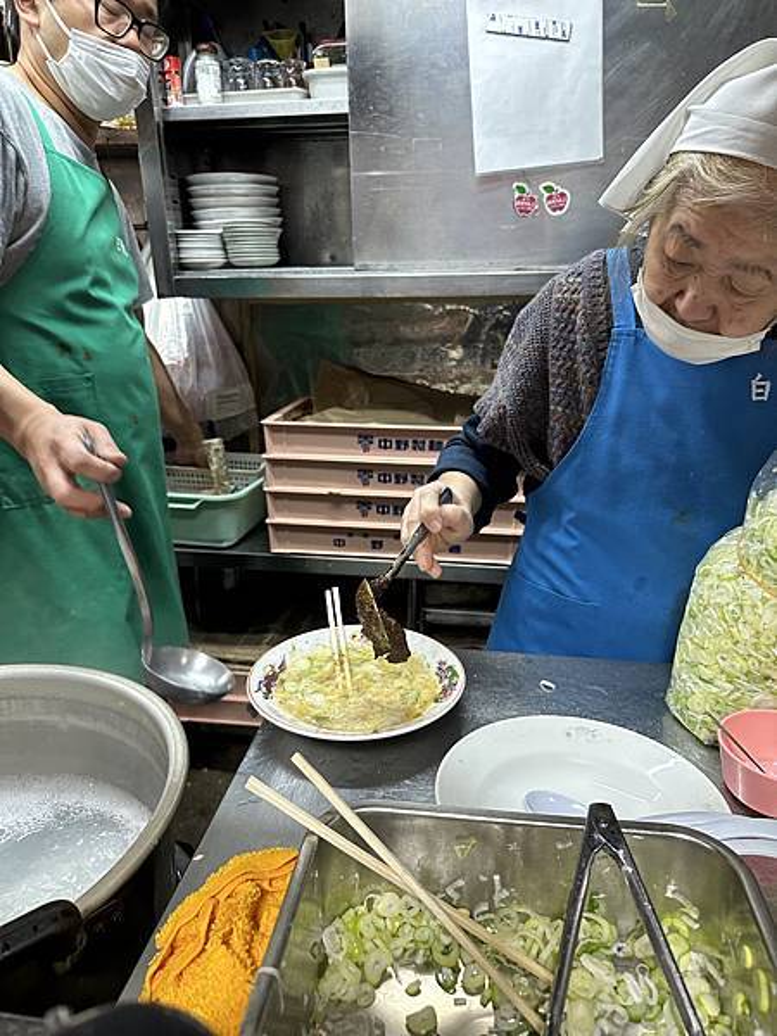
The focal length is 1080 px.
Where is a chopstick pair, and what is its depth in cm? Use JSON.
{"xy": [339, 638], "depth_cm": 117.6}
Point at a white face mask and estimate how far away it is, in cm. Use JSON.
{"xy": [688, 335], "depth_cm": 108.4}
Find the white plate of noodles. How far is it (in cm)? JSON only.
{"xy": [372, 694], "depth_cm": 109.5}
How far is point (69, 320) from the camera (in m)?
1.32
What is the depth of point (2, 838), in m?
0.96
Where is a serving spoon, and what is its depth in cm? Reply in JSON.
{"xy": [154, 656], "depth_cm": 122.3}
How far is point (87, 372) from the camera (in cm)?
135.2
